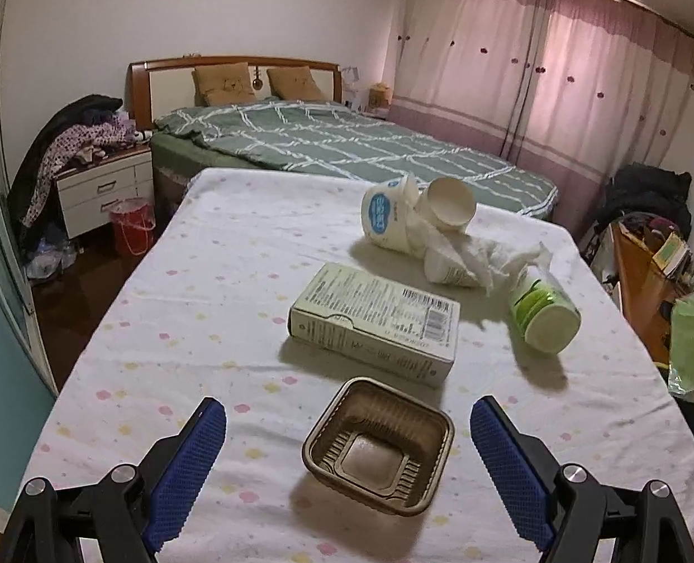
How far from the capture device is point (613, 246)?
1386 mm

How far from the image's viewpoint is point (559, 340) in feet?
0.847

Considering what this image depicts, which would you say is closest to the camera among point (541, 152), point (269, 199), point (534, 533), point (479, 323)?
point (534, 533)

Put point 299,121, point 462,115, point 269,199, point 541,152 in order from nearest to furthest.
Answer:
point 269,199, point 299,121, point 541,152, point 462,115

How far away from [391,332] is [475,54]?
3.337 meters

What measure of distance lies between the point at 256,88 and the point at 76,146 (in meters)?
1.424

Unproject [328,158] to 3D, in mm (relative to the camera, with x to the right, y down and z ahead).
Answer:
(-75, -521, 1382)

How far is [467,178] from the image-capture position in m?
1.505

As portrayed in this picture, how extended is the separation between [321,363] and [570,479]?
19.2 centimetres

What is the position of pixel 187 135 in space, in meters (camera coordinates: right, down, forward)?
(-0.855, -0.811, 1.607)

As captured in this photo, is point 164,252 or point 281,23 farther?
point 281,23

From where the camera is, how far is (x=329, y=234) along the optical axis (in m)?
0.396

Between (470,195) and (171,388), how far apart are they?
0.310 m

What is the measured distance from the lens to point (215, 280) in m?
0.297

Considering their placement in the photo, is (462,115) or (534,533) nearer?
(534,533)

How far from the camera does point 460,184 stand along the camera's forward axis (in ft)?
1.054

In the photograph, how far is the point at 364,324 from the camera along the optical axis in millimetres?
232

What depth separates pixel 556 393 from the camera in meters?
0.242

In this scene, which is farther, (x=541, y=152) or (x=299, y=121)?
(x=541, y=152)

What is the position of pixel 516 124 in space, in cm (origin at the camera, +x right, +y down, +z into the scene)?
(147.4, -141.8, 253.8)

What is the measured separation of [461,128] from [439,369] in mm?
3187

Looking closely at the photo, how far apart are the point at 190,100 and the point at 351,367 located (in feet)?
7.744

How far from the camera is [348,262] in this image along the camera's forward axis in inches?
13.86
